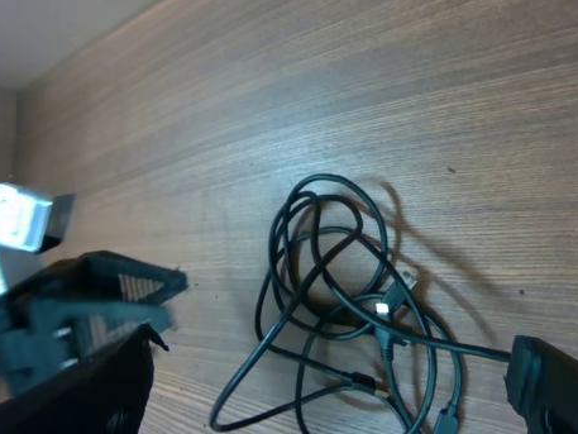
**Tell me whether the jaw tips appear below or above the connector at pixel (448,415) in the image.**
In the image, the jaw tips are above the connector at pixel (448,415).

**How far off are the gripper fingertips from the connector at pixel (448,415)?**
About 0.251 metres straight-line.

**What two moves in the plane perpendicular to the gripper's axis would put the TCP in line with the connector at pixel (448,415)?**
Shift 0.082 metres right and 0.194 metres down.

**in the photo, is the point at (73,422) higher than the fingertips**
No.

